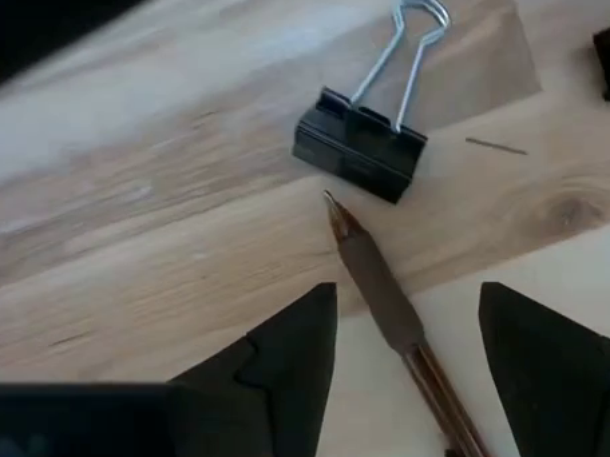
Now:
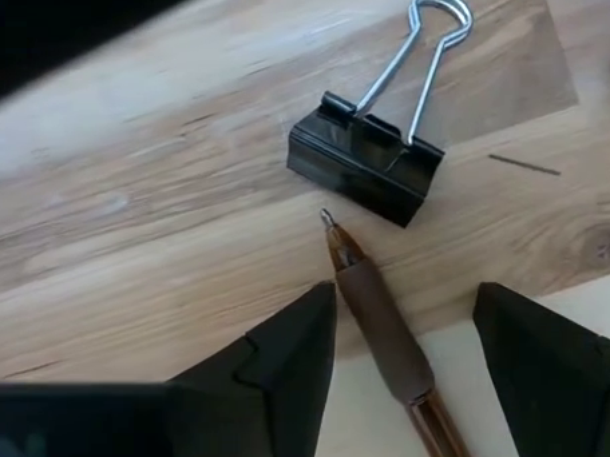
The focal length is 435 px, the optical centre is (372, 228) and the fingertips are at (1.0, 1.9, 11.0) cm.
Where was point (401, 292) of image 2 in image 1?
[395, 259]
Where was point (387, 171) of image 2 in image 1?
[378, 156]
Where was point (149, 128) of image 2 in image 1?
[167, 122]
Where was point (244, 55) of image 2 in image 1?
[248, 54]
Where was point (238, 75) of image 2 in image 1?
[244, 72]
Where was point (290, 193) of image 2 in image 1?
[296, 176]
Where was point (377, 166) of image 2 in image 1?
[370, 152]
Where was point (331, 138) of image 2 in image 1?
[329, 128]
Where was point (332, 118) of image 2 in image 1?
[330, 110]
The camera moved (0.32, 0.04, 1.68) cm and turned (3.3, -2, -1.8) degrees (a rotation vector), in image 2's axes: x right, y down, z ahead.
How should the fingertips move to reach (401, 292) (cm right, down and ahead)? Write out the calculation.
Same point in image 1: (395, 259)
Lens distortion: small
With the camera's turn undone = (395, 259) rotated by (-3.3, 2, 1.8) degrees = (409, 285)
Shift in x = 409 - 401 = 8 px, too small to triangulate
Estimated depth: about 10.6 cm
Right of the camera = (x - centre x) * depth / focal length = (401 - 372) * 10.6 / 435 = 0.7 cm
Down from the camera = (y - centre y) * depth / focal length = (292 - 228) * 10.6 / 435 = 1.6 cm
Offset = (right, down, depth) - fingertips = (0.7, 1.6, 10.6) - (1.0, 1.9, 11.0) = (-0.3, -0.3, -0.4) cm
If I closed now, would that point be between the fingertips? yes
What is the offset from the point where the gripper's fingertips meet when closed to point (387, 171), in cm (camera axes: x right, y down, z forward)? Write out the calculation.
Same point in image 1: (378, 156)
Lens distortion: small, but the parallax is too slight for a reliable depth
Estimated depth: about 9.6 cm
Right of the camera = (x - centre x) * depth / focal length = (387 - 372) * 9.6 / 435 = 0.3 cm
Down from the camera = (y - centre y) * depth / focal length = (171 - 228) * 9.6 / 435 = -1.3 cm
Offset = (right, down, depth) - fingertips = (0.3, -1.3, 9.6) - (1.0, 1.9, 11.0) = (-0.7, -3.2, -1.4) cm
If I closed now, would that point be between the fingertips? no
